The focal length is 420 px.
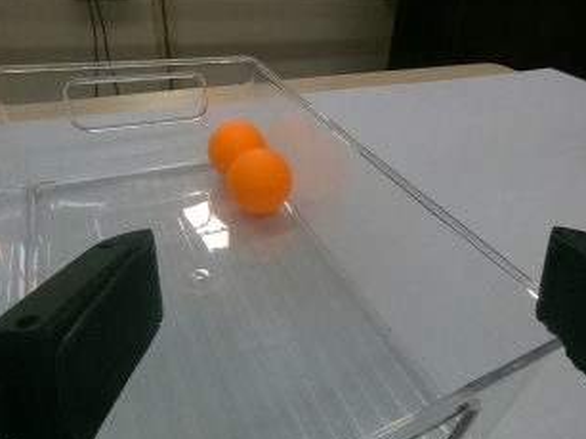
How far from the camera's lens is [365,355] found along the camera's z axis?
191 mm

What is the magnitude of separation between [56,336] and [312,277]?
0.585ft

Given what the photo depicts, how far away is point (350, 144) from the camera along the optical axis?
191 millimetres

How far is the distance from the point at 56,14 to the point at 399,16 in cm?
109.2

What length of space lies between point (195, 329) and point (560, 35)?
3.759 ft

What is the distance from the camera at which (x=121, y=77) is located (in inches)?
10.15

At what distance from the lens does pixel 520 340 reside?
133 mm

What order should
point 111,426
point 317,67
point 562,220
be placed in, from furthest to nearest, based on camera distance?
1. point 317,67
2. point 562,220
3. point 111,426

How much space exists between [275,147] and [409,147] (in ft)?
0.488

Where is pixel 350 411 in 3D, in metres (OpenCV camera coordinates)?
(0.024, 0.079, 0.169)

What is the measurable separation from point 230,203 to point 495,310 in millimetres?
183

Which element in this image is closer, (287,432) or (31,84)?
(287,432)

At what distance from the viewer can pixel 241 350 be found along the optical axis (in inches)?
7.48

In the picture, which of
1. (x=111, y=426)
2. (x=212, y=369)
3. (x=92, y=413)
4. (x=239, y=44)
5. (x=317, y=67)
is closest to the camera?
(x=92, y=413)

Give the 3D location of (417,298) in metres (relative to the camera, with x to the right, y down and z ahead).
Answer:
(0.056, 0.035, 0.183)

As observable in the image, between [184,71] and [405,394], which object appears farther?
[184,71]

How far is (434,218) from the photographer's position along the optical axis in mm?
152

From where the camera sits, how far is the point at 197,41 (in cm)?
145.9

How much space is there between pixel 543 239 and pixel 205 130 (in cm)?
25.1

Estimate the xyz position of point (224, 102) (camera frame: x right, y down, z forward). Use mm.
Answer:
(-49, -84, 299)

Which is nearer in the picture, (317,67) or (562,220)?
(562,220)

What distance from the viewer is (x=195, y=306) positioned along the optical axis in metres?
0.208

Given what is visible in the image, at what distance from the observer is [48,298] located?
6.3 centimetres
